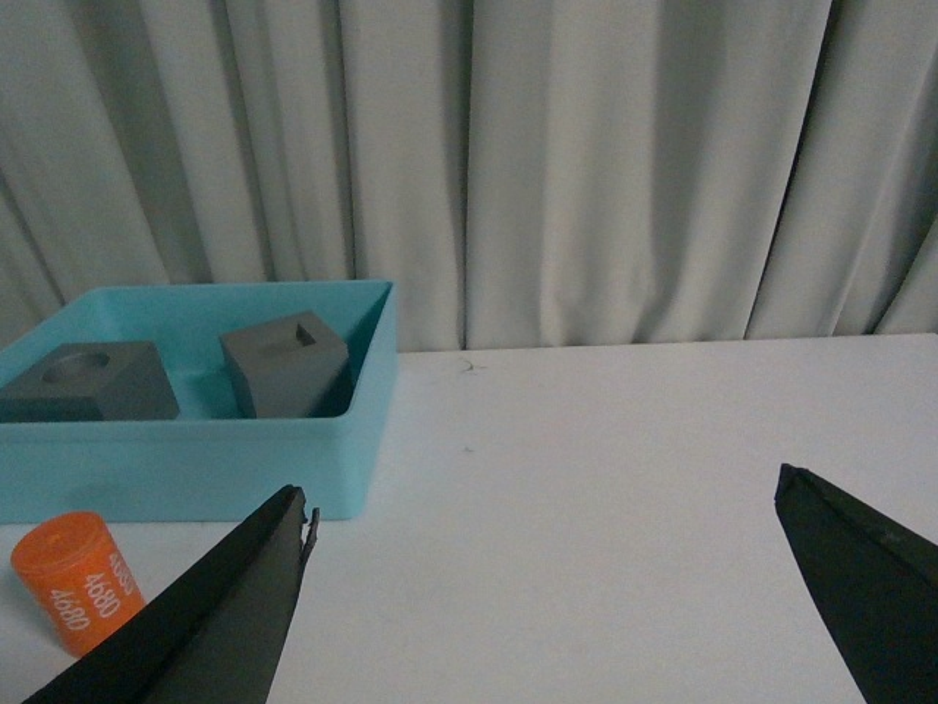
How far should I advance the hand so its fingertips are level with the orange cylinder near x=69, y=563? Approximately 143 millimeters.
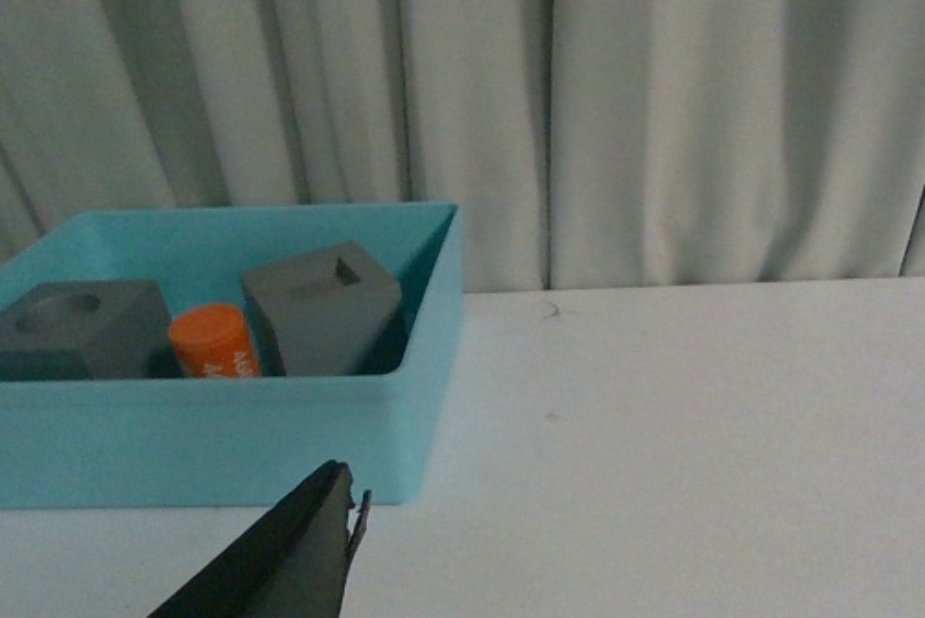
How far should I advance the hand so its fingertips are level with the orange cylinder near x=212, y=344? Approximately 303 millimeters.
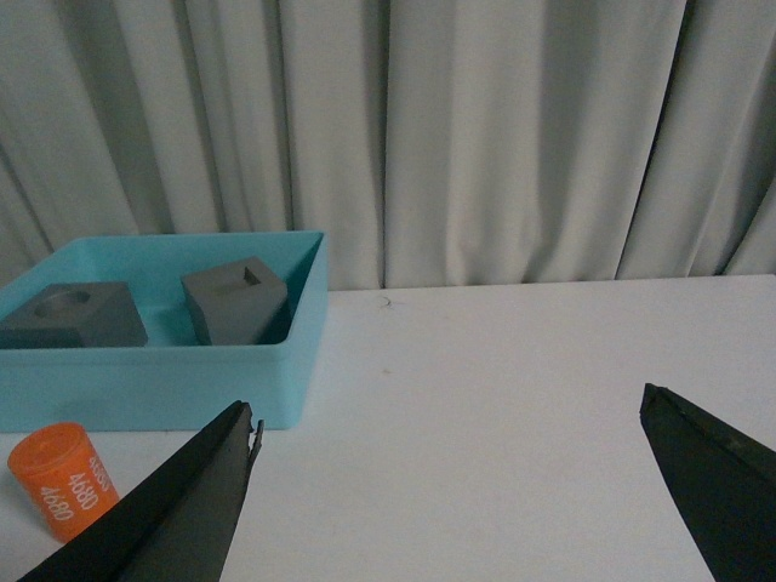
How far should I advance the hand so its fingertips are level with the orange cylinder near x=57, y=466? Approximately 143 millimeters.
